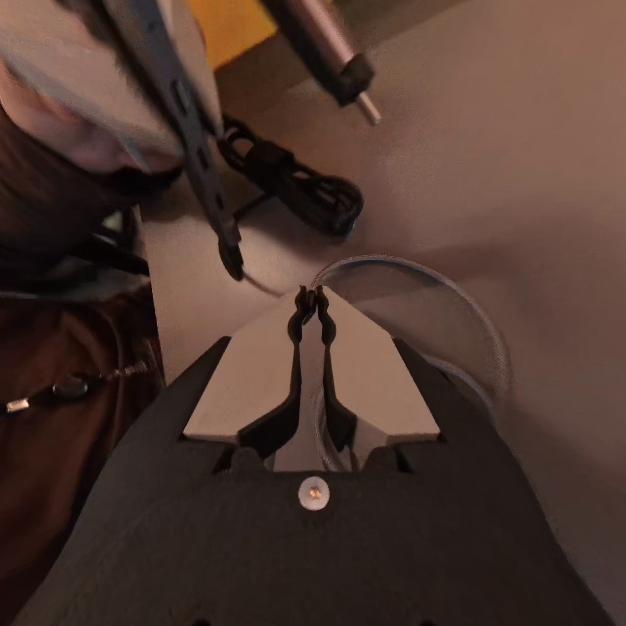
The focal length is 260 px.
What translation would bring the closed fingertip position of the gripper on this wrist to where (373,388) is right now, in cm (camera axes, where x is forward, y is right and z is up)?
(-7.6, 1.8, -3.6)

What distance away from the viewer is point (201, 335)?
0.221 m

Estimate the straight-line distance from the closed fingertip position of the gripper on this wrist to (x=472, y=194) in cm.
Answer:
11.7

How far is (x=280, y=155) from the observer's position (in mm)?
174

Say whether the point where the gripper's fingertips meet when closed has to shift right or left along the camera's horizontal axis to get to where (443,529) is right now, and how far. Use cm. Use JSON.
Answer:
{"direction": "right", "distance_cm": 2.3}

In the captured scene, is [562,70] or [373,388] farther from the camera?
[562,70]

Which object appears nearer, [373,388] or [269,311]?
[373,388]

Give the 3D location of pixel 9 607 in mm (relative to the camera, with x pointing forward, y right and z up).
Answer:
(235, -271, -263)

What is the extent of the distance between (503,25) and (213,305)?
0.892 ft

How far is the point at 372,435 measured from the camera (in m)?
0.065

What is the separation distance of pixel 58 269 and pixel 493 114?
1.708 metres

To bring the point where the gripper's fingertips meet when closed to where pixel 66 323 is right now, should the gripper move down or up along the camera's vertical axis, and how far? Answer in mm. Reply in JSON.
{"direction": "down", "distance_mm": 28}

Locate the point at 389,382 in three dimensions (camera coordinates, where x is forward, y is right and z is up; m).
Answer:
(0.078, 0.023, -0.021)

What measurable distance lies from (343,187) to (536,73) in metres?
0.128

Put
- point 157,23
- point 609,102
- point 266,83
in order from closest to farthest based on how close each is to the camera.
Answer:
point 157,23 < point 609,102 < point 266,83

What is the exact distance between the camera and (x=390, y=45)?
185mm

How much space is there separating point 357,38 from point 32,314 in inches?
17.98

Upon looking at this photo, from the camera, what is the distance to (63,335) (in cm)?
33.2

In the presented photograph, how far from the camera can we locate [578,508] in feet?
0.448

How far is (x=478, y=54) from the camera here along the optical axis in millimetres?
167

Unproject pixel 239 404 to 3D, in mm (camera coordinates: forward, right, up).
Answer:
(71, -20, -25)

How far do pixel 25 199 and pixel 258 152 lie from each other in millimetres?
215

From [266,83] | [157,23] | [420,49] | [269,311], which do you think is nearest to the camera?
[157,23]

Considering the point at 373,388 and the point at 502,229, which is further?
the point at 502,229

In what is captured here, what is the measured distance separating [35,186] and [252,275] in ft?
0.642

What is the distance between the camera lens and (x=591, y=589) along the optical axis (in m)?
0.133

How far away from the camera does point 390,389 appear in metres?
0.076
